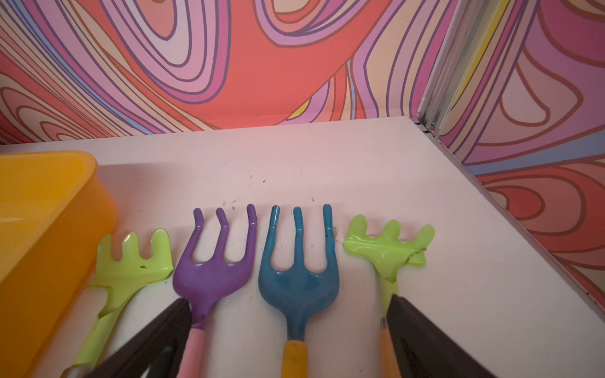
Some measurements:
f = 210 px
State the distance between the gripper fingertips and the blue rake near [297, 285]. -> Approx. 93mm
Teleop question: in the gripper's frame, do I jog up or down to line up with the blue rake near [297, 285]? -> Down
